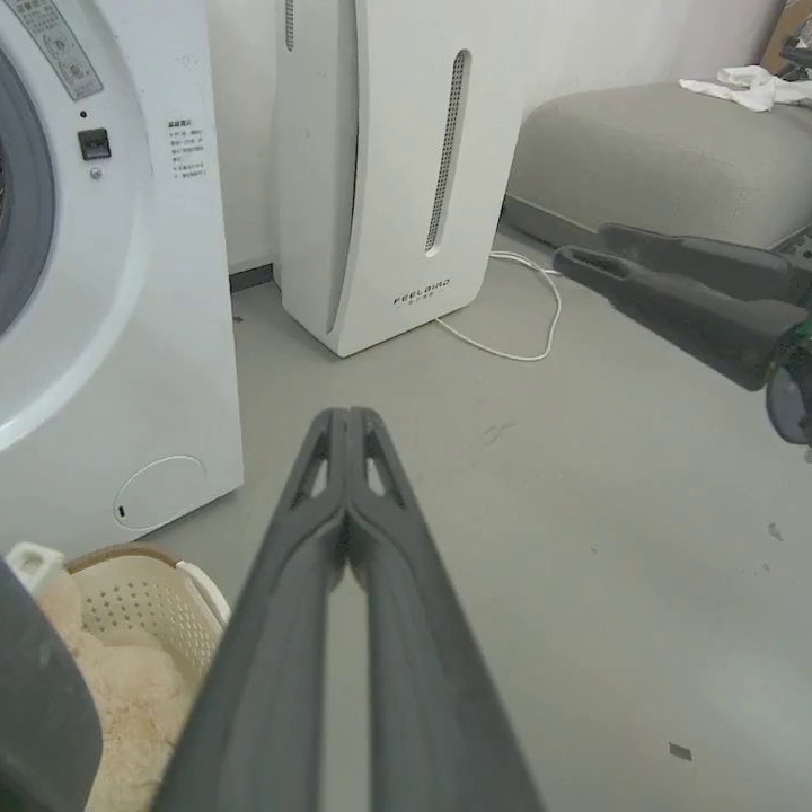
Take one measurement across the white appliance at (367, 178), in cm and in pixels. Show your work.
Physical span ≈ 40.4 cm
Opposite edges: (276, 178), (506, 178)
Apparent span = 506 - 276 = 230 px
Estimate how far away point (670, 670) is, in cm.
62.4
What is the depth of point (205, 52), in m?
0.420
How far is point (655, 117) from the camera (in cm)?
134.5
